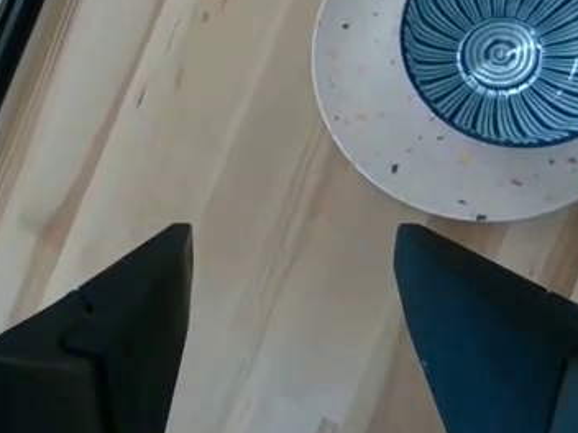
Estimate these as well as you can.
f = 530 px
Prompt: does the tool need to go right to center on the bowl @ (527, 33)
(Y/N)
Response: Y.

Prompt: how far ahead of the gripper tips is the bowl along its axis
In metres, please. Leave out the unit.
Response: 0.203

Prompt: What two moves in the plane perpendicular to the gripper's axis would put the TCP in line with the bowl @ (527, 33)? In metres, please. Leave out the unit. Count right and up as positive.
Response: [0.139, 0.021]

